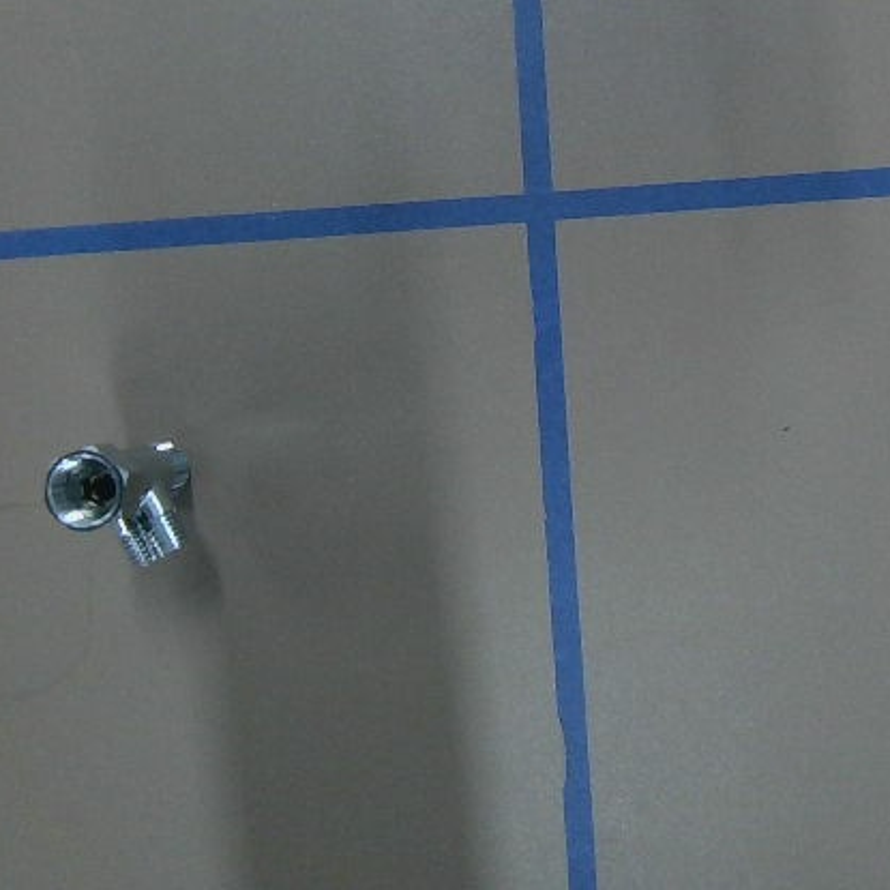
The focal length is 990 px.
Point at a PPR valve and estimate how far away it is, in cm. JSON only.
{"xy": [104, 483], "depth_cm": 31.5}
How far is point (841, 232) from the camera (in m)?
0.350
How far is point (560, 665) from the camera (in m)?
0.355
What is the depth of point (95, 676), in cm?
35.8
